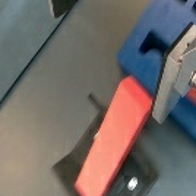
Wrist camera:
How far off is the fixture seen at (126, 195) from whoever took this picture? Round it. approximately 34 centimetres
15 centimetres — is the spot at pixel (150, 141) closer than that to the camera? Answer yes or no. no
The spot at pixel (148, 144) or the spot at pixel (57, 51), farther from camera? the spot at pixel (57, 51)
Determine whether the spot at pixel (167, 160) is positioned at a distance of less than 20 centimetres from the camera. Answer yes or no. no
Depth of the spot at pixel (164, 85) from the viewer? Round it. approximately 11 centimetres
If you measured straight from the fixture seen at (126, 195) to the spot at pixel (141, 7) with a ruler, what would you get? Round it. approximately 24 centimetres
